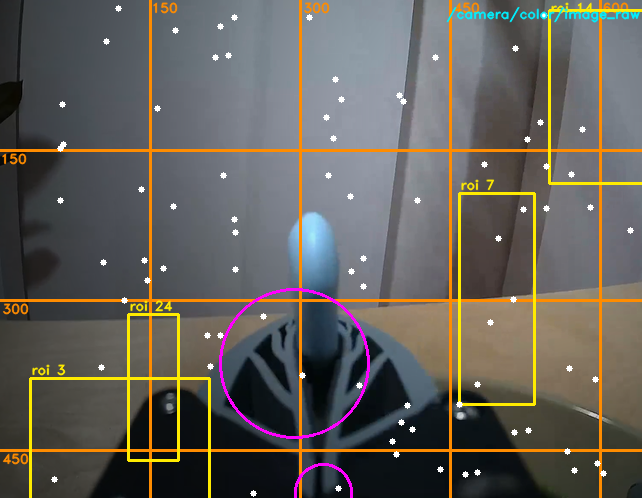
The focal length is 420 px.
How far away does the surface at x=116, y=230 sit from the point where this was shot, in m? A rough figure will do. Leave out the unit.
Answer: 1.4
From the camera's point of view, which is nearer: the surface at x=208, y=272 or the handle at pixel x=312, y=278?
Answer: handle at pixel x=312, y=278
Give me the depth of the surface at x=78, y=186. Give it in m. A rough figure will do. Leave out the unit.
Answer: 1.3
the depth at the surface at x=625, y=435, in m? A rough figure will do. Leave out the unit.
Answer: 0.2
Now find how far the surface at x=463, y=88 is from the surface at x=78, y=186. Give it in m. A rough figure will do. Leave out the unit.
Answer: 1.6
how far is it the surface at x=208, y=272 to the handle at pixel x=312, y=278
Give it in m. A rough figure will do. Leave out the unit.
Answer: 1.5
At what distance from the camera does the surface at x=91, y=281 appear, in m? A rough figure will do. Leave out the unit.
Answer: 1.5
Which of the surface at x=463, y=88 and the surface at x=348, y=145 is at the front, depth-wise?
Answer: surface at x=348, y=145
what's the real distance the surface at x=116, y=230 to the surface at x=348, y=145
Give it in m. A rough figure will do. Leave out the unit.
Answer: 0.9
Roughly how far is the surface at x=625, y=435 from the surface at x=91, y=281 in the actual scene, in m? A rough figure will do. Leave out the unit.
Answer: 1.6
